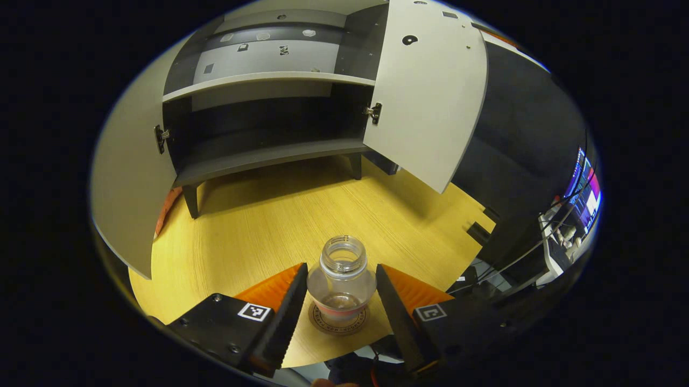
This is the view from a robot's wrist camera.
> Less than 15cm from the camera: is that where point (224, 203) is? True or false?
False
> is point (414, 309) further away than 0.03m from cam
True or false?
True
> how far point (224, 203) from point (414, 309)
42.3cm
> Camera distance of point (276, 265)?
24.3cm
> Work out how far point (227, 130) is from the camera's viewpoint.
42.6cm
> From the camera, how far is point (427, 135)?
24.1cm
